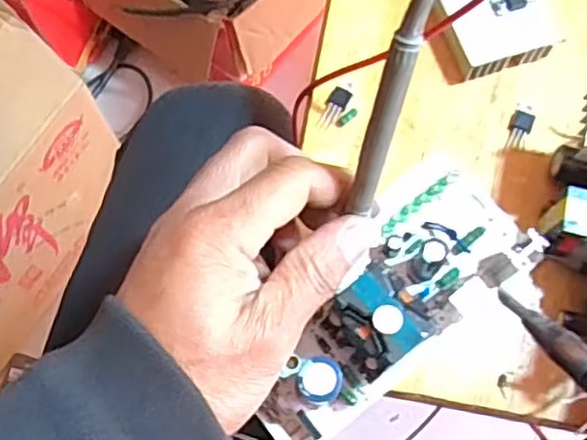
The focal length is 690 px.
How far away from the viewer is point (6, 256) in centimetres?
70.6

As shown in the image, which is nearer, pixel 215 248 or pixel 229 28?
pixel 215 248

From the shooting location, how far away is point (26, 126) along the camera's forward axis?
62.4cm

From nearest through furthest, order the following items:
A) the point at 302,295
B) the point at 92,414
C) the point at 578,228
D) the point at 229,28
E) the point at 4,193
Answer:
the point at 92,414
the point at 302,295
the point at 578,228
the point at 4,193
the point at 229,28

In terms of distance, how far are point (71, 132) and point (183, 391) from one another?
0.502m

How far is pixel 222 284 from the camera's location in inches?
9.83

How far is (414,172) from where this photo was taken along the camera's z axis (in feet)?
1.094

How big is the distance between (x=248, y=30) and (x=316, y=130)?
1.551 feet

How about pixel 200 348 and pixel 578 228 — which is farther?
pixel 578 228

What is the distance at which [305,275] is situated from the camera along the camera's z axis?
0.867 ft

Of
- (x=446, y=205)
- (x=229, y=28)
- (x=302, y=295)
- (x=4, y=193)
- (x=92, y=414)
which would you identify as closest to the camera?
(x=92, y=414)

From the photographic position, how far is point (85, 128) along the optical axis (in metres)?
0.705

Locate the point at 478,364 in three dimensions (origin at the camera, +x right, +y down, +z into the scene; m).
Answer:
(0.083, 0.065, 0.310)

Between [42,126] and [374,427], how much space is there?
0.506m

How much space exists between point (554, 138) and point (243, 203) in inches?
6.78

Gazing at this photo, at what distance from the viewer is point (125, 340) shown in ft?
0.810

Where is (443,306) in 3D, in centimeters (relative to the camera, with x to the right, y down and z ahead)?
(6.8, 3.9, 31.2)

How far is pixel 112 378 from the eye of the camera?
0.791 feet

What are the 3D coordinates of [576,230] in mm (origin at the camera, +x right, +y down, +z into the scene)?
(121, 4, 295)

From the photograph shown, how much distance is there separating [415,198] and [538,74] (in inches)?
3.87

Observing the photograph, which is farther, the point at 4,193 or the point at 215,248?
the point at 4,193

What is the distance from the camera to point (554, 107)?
34.8 centimetres

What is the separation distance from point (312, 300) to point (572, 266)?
0.428 ft
